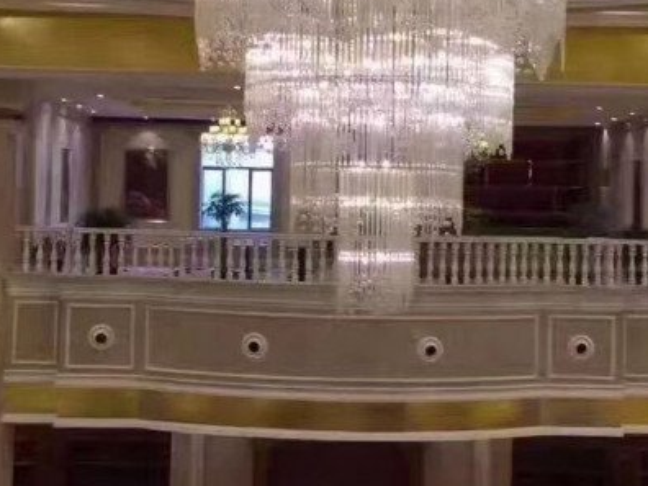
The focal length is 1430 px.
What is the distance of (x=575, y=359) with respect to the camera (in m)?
11.5

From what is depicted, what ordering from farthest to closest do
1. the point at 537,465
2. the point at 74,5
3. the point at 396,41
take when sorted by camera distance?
the point at 537,465 > the point at 74,5 > the point at 396,41

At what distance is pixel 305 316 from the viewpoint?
11.1 metres

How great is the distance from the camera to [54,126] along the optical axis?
1446cm

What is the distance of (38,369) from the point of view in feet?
38.0

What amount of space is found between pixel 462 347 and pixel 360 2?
19.5ft

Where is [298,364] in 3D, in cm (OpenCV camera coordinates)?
(-20, 93, 1109)

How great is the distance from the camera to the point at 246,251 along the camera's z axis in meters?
11.3

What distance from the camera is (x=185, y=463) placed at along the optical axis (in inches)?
535

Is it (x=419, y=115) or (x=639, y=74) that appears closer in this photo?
(x=419, y=115)

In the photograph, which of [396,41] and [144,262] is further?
[144,262]

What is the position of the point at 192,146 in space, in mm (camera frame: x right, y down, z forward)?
(-1480, -1085, 16154)

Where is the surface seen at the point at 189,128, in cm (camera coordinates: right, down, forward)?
(-151, -129, 1612)

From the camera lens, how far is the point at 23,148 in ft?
38.7

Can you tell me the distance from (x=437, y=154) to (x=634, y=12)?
13.6ft

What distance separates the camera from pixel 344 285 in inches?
283

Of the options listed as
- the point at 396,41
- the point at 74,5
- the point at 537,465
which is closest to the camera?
the point at 396,41

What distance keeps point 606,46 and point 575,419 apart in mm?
2973

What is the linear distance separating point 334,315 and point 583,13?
293cm

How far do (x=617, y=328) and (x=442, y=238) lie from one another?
1721 millimetres

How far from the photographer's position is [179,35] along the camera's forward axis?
36.0 ft

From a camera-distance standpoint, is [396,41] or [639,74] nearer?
[396,41]

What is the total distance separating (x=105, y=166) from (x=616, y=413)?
23.0ft
